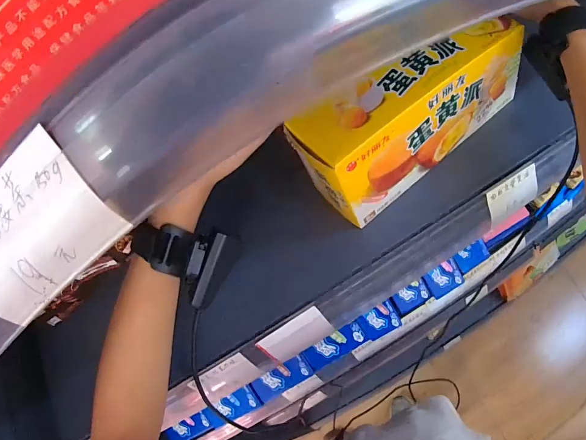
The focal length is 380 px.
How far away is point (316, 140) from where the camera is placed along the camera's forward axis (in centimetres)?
27.0

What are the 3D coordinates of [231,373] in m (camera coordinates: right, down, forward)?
(-0.062, 0.145, 0.335)

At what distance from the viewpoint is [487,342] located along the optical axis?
3.836 feet

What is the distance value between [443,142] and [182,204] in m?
0.234

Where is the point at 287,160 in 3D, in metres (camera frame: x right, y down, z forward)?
(-0.005, -0.056, 0.350)

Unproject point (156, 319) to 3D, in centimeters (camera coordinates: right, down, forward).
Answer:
(-10.7, 7.3, 26.9)

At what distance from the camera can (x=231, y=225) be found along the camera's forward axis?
1.123 feet

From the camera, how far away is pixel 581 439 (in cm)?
15.0

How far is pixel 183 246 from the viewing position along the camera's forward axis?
0.929 feet

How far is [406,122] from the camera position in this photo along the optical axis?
0.265 metres

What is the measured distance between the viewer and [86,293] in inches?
16.77

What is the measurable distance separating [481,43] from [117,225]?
11.87 inches

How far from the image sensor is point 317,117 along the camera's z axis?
277mm

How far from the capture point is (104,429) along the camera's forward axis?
0.248 meters
